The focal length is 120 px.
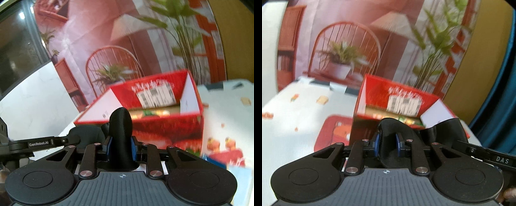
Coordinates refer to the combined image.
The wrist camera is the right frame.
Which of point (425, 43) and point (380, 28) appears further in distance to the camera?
point (425, 43)

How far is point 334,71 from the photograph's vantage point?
633mm

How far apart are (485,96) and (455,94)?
0.798 feet

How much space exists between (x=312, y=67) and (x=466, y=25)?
1023mm

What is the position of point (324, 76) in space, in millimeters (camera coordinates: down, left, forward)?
(-188, 379, 643)

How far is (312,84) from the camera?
0.474 m

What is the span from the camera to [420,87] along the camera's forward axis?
2.415 ft

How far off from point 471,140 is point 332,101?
686mm

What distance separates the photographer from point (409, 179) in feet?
0.173

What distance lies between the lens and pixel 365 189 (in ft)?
0.150

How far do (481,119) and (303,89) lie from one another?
1.042 m

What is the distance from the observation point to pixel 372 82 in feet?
1.305

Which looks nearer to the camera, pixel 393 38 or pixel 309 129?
pixel 309 129

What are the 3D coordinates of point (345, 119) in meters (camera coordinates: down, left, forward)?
(0.040, 0.132, 0.364)

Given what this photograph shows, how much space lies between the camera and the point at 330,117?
343 mm

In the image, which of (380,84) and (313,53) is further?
(313,53)

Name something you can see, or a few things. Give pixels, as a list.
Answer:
- black cloth (390, 152)

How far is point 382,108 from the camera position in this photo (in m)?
0.452
